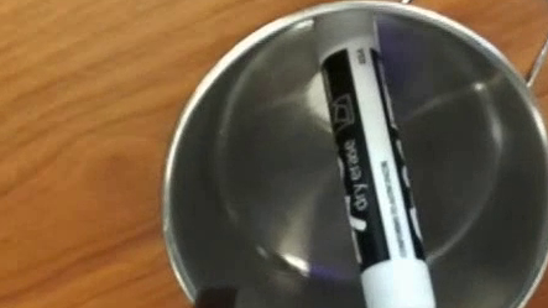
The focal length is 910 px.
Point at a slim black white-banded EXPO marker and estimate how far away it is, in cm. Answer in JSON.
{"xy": [397, 282], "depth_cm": 23.3}
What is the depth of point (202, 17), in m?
0.283
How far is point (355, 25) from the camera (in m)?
0.244
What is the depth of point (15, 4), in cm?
28.3
